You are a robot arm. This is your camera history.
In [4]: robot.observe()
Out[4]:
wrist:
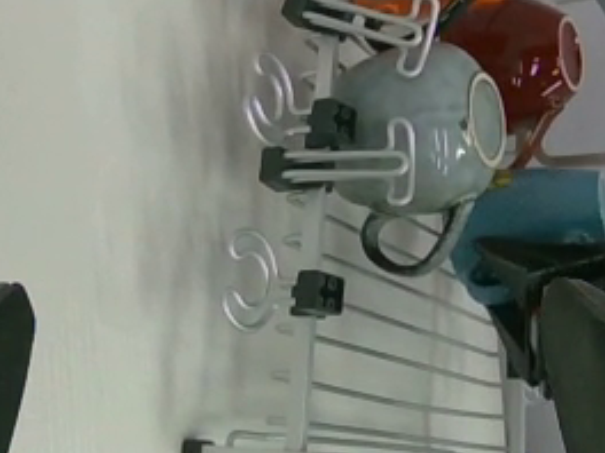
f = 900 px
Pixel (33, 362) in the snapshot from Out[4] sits 15.5 inches from the camera.
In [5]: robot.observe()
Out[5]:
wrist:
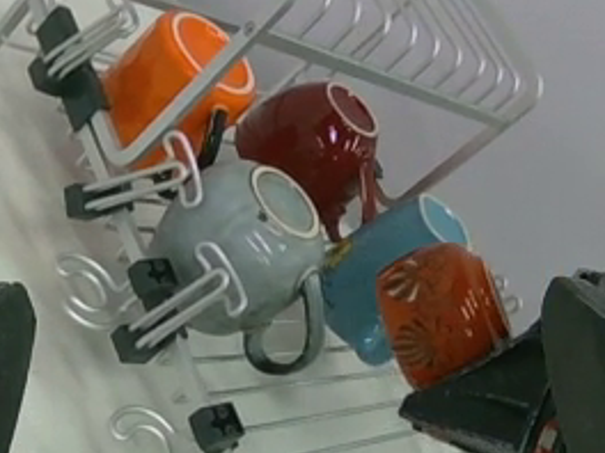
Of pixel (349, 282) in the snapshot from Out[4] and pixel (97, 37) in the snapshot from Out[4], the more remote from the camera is pixel (349, 282) in the snapshot from Out[4].
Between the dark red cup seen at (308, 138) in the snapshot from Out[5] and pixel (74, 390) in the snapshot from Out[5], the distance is 10.7 inches.
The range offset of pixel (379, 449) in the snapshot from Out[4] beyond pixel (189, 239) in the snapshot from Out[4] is 6.1 inches.
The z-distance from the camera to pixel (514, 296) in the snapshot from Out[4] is 21.4 inches.
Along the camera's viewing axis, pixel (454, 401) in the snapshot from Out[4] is 29.4 inches out.
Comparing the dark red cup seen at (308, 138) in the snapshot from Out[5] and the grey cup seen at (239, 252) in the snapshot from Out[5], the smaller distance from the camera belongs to the grey cup.
